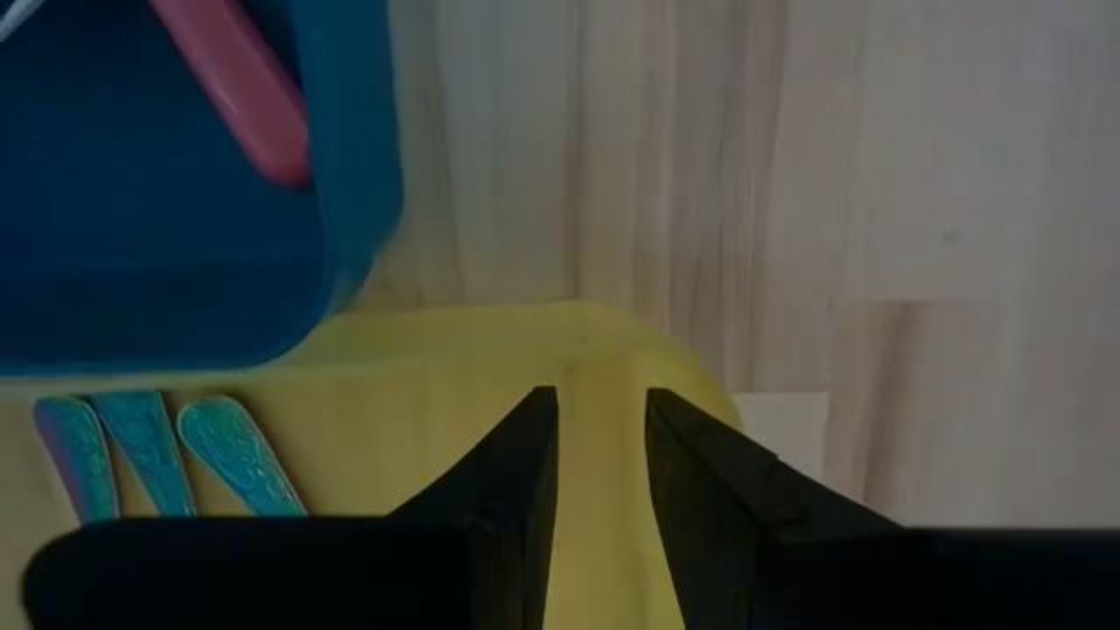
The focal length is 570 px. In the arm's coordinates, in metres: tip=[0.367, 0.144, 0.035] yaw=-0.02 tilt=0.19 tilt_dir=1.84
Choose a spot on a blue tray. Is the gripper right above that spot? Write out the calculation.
Blue tray: pixel (181, 265)
Where the gripper would land: (611, 362)
Error right in the picture ~ -0.115 m
Error up in the picture ~ 0.027 m
Picture right, in the arm's axes = (cos(yaw), sin(yaw)) = (cos(-0.02), sin(-0.02)) = (1.000, -0.020)
Picture up, in the arm's axes = (-sin(yaw), cos(yaw)) = (0.020, 1.000)
Move = error right * picture right + error up * picture up = -0.115 * (1.000, -0.020) + 0.027 * (0.020, 1.000) = (-0.114, 0.029) m
New position = tip + move = (0.367, 0.144) + (-0.114, 0.029) = (0.253, 0.173) m
Length of the move = sqrt((-0.114)**2 + 0.029**2) = 0.118 m
Lined up (within 0.02 m)? 0.118 >= 0.02, so no
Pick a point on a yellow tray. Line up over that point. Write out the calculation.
Yellow tray: pixel (394, 387)
Where the gripper would land: (611, 362)
Error right in the picture ~ -0.059 m
Error up in the picture ~ -0.007 m
Picture right, in the arm's axes = (cos(yaw), sin(yaw)) = (cos(-0.02), sin(-0.02)) = (1.000, -0.020)
Picture up, in the arm's axes = (-sin(yaw), cos(yaw)) = (0.020, 1.000)
Move = error right * picture right + error up * picture up = -0.059 * (1.000, -0.020) + (-0.007) * (0.020, 1.000) = (-0.059, -0.006) m
New position = tip + move = (0.367, 0.144) + (-0.059, -0.006) = (0.308, 0.138) m
Length of the move = sqrt((-0.059)**2 + (-0.006)**2) = 0.059 m
Lined up to begin with (within 0.02 m)? 0.059 >= 0.02, so no
